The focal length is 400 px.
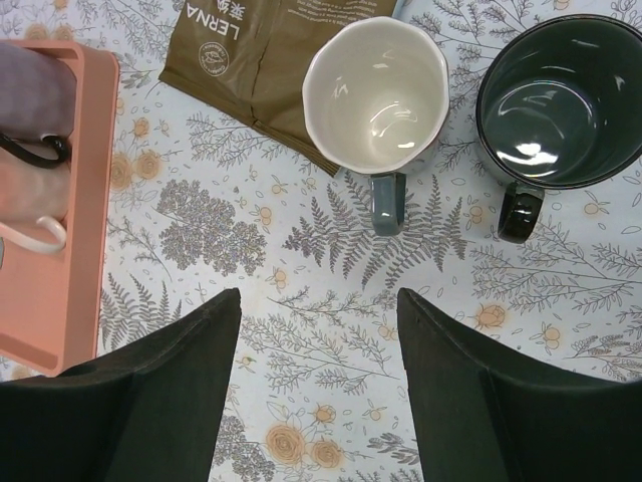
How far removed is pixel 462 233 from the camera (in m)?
0.312

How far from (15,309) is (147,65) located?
326 mm

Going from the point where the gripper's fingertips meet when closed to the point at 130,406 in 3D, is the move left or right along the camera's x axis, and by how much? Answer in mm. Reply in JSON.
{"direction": "left", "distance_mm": 31}

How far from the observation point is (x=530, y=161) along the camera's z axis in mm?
287

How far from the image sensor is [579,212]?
0.285m

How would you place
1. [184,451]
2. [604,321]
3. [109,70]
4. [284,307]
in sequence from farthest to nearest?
[109,70] → [284,307] → [604,321] → [184,451]

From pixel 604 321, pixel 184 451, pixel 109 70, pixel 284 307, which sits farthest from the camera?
pixel 109 70

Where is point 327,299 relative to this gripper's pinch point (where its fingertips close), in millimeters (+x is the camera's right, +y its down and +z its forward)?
(7, 29, 203)

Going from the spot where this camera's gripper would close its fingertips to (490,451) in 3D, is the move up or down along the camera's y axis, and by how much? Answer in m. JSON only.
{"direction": "down", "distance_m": 0.016}

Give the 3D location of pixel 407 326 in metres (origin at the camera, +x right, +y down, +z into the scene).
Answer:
(0.028, 0.027, 0.130)

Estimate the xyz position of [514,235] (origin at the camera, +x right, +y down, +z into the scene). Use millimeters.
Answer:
(115, -6, 234)

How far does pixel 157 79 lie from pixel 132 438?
1.315ft

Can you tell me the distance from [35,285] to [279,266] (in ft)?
0.992

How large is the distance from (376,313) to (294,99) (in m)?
0.190

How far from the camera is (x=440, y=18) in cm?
30.3

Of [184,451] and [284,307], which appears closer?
[184,451]

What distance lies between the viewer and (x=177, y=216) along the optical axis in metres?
0.395

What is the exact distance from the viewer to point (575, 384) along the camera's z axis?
2.49 inches

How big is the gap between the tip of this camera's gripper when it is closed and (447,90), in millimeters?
130

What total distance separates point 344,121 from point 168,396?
21.8 cm

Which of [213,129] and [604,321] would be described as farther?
[213,129]

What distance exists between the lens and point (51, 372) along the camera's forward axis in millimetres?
419

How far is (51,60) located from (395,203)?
37.8cm

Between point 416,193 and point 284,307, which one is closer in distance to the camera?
point 416,193

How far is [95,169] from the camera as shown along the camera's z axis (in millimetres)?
403

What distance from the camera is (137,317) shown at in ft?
1.387

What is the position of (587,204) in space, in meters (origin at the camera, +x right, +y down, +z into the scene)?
(0.193, -0.030, 0.283)
